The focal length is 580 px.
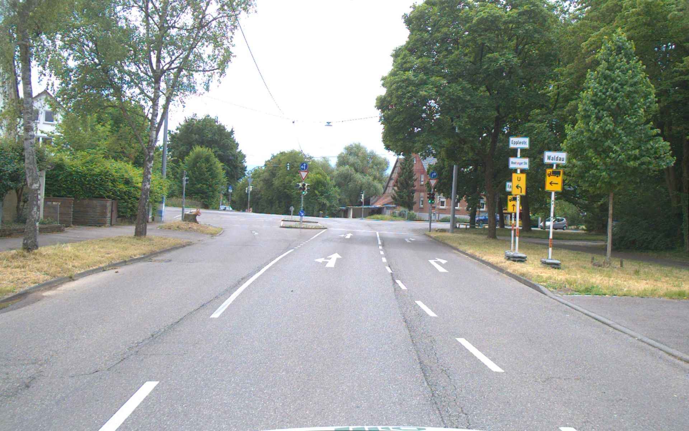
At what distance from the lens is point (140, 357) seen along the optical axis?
5.99m

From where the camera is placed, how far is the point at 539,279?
13315mm

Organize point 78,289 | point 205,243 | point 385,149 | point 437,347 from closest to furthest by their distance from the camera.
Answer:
point 437,347 < point 78,289 < point 205,243 < point 385,149

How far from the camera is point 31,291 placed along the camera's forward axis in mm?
9991

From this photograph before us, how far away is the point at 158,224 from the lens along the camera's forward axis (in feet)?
103

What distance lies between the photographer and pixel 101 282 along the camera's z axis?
11314 mm

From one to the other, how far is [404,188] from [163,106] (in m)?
59.7

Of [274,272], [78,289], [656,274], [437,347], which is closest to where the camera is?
[437,347]

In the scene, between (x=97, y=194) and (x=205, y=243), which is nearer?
(x=205, y=243)

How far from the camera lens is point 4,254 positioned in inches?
509

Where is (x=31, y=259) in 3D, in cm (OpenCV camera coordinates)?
(-638, 91, 1160)

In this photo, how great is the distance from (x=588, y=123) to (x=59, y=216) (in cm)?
2083

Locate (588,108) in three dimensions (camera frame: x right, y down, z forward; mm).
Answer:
(7066, -2909, 17151)

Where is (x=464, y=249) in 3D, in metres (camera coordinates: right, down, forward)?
(4.76, 1.50, 24.04)

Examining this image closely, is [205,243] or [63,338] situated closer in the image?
[63,338]

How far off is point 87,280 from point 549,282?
981 centimetres

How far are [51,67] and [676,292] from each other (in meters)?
14.1

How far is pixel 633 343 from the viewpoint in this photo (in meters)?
7.34

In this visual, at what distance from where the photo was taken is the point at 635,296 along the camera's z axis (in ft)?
38.2

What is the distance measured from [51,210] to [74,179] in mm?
2062

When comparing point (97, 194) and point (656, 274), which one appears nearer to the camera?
point (656, 274)

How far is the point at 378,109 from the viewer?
34.0 metres

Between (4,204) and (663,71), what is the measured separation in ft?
83.6
